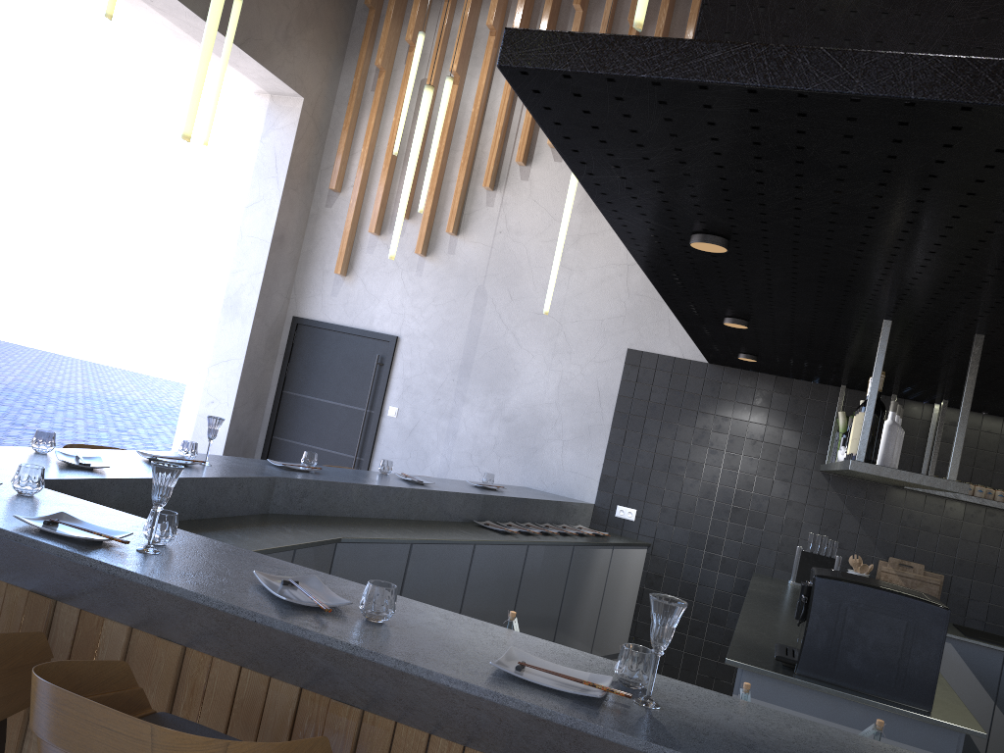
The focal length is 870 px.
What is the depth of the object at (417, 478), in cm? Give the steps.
Endpoints: (396, 474), (432, 484)
True size ≈ 23.3 cm
Apparent size = √((432 − 396)² + (484 − 474)²) = 37 px
Depth = focal length × true size / apparent size = 870 × 23.3 / 37 = 547.9 cm
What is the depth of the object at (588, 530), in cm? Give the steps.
Endpoints: (563, 528), (608, 533)
True size ≈ 32.5 cm
Apparent size = √((608 − 563)² + (533 − 528)²) = 45 px
Depth = focal length × true size / apparent size = 870 × 32.5 / 45 = 628.3 cm
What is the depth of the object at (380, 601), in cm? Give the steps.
Endpoints: (378, 579), (378, 623)
True size ≈ 10.3 cm
Apparent size = 623 − 579 = 44 px
Depth = focal length × true size / apparent size = 870 × 10.3 / 44 = 203.7 cm
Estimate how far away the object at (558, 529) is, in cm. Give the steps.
Endpoints: (536, 526), (575, 529)
True size ≈ 26.3 cm
Apparent size = √((575 − 536)² + (529 − 526)²) = 39 px
Depth = focal length × true size / apparent size = 870 × 26.3 / 39 = 586.7 cm
